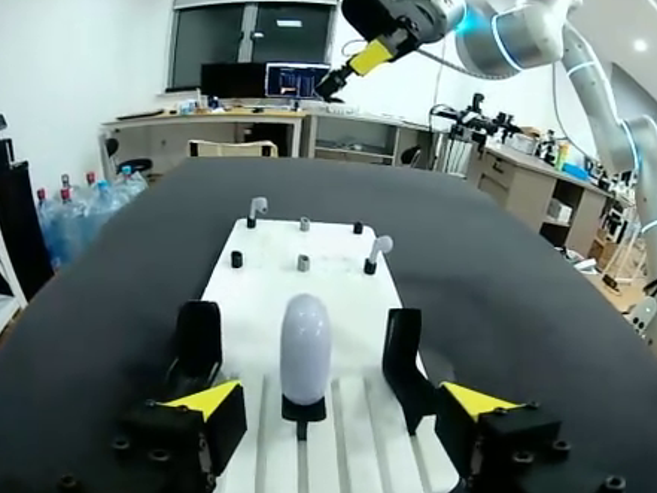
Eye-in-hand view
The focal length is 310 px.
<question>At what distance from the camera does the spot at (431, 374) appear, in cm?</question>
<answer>Maybe 19.2 cm.</answer>
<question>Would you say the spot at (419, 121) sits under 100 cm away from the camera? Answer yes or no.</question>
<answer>No.</answer>
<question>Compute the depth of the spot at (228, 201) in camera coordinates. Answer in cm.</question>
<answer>42.7 cm, roughly.</answer>
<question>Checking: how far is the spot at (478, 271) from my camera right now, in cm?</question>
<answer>The depth is 32.3 cm.</answer>
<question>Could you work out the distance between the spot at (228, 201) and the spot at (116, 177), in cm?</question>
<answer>Around 164.7 cm.</answer>
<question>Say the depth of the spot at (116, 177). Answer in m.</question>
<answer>1.558 m, roughly.</answer>
